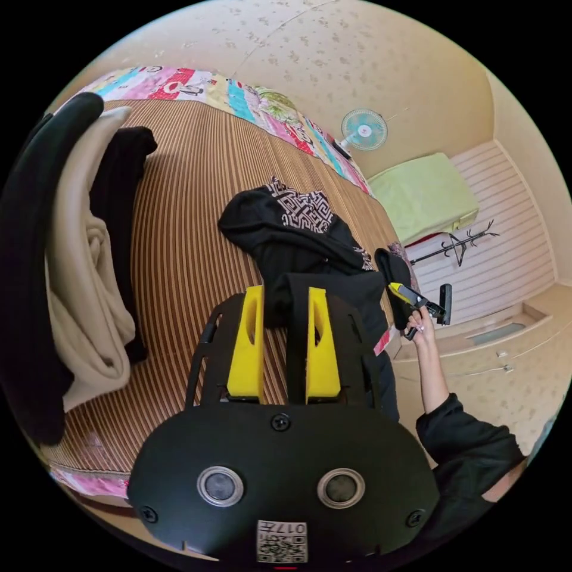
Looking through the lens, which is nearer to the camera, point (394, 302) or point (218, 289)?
point (218, 289)

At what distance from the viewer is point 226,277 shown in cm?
27.2

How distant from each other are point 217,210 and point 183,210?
7.1cm

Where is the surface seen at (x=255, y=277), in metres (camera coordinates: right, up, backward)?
(-0.062, 0.028, -0.310)

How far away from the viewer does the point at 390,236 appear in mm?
1112

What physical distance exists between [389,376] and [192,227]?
806 millimetres

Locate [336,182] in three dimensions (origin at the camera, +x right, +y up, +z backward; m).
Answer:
(0.260, 0.598, -0.788)

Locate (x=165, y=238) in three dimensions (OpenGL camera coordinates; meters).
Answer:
(-0.197, 0.086, -0.220)

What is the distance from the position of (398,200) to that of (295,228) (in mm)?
2436

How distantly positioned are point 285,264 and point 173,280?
200 millimetres

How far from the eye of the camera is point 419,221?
5.717 feet

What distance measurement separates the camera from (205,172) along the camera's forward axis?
0.296 meters

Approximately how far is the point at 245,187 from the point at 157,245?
264 mm

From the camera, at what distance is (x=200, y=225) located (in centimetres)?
26.5

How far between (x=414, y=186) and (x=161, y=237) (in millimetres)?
2772

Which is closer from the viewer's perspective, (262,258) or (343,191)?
(262,258)

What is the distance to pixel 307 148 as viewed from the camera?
0.730m

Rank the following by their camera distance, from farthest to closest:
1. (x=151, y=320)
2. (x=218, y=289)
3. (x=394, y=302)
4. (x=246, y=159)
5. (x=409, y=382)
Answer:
(x=409, y=382) > (x=394, y=302) > (x=246, y=159) > (x=218, y=289) > (x=151, y=320)

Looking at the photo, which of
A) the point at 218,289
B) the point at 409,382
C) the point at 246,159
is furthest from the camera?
the point at 409,382

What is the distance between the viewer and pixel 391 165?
5.747 ft

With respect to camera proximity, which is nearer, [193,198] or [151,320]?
[151,320]

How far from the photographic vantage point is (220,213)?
0.300 metres

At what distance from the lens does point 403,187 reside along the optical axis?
1.766 meters
